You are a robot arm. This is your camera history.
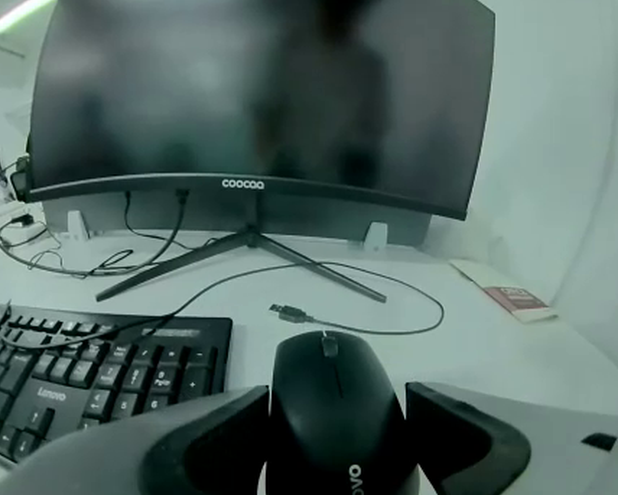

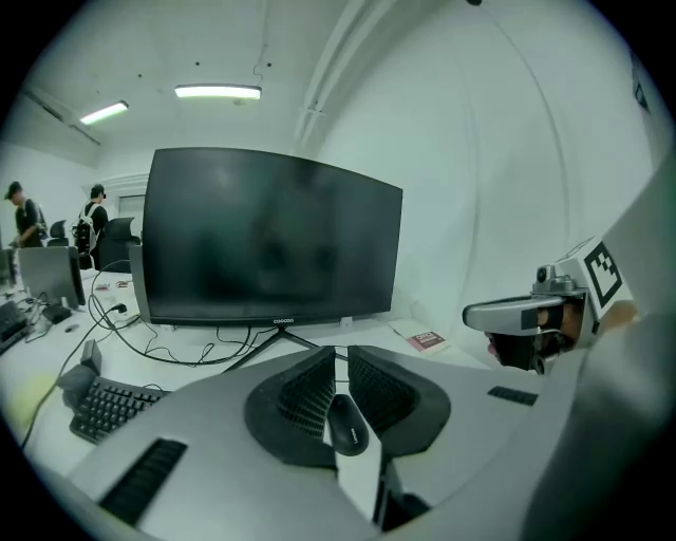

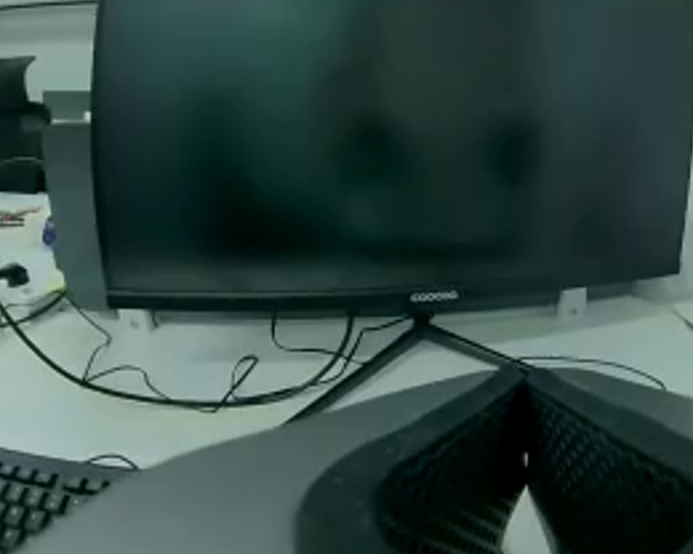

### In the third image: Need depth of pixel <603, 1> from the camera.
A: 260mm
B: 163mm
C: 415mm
A

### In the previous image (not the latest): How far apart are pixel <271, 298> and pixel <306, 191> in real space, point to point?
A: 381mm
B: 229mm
B

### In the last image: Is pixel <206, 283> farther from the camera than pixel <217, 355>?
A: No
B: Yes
A

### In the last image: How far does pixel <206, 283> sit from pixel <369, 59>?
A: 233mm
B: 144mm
A

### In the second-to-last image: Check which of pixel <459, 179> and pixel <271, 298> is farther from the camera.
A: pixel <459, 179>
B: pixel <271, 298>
A

